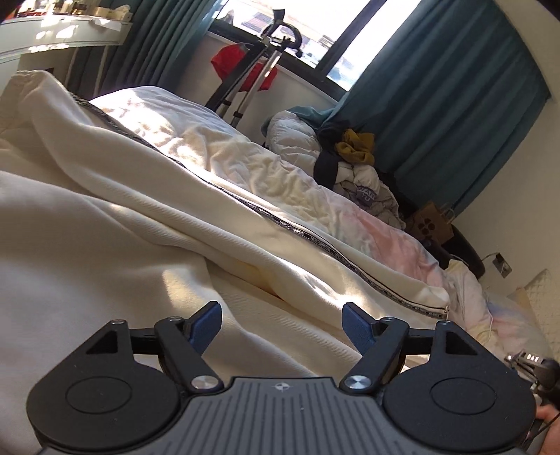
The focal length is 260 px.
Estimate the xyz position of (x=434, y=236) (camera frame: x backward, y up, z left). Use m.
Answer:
(-1.621, 0.060, -1.077)

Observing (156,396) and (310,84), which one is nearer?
(156,396)

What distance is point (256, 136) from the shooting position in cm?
155.4

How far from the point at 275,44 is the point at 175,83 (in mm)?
718

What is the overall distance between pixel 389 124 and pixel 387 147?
16.5 centimetres

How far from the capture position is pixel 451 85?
4.039ft

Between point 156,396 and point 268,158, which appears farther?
point 268,158

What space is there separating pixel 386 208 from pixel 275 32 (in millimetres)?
1105

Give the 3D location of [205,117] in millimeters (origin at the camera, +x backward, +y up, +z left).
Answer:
(-538, 298, 180)

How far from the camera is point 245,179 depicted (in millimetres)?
482

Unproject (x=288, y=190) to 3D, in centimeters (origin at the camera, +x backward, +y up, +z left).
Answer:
(-55.8, 11.9, -1.3)

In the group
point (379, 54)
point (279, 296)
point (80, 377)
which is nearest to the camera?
point (80, 377)

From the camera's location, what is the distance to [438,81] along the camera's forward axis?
125.4 centimetres

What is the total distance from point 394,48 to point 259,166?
133.1 centimetres

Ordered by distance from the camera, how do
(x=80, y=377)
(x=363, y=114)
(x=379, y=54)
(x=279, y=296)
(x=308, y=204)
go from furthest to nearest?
(x=363, y=114) > (x=379, y=54) > (x=308, y=204) > (x=279, y=296) > (x=80, y=377)

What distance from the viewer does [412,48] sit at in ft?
3.659

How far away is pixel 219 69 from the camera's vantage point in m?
1.145

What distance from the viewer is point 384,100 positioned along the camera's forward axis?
4.357 feet

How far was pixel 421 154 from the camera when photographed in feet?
5.148

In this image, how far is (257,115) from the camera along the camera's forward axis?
148.4 cm

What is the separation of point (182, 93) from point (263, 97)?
1.758 ft

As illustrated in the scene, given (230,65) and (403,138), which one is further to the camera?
(403,138)

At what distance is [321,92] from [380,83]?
1.268ft
